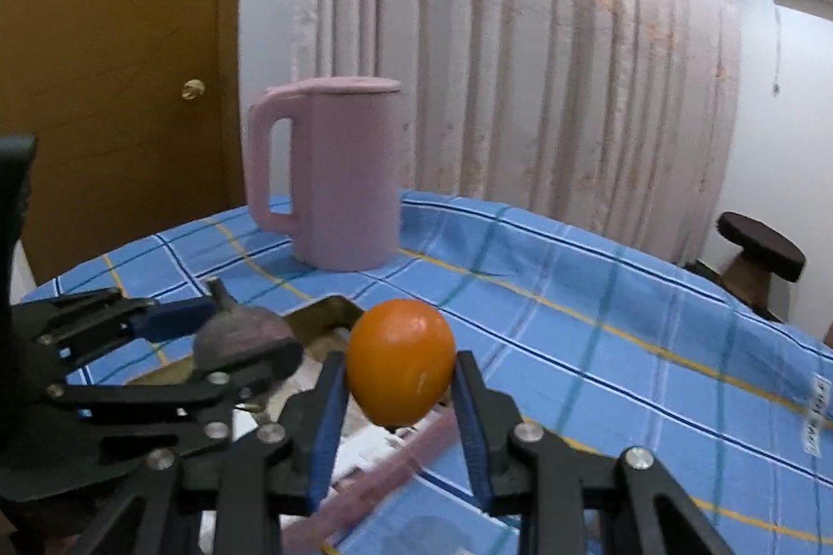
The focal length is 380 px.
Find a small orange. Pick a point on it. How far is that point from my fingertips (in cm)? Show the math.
Where the fingertips would meet: pixel (399, 372), depth ≈ 12.9 cm
Small orange: pixel (402, 345), depth ≈ 10.5 cm
Ahead = object depth - fingertip depth = 10.5 - 12.9 = -2.4 cm
Right of the fingertips ≈ 0.1 cm
Down from the fingertips ≈ -1.5 cm
Distance = √(ahead² + right² + down²) = √((-2.4)² + 0.1² + (-1.5)²) = 2.8 cm
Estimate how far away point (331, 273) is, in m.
0.435
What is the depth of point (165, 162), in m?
0.893
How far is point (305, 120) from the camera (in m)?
0.364
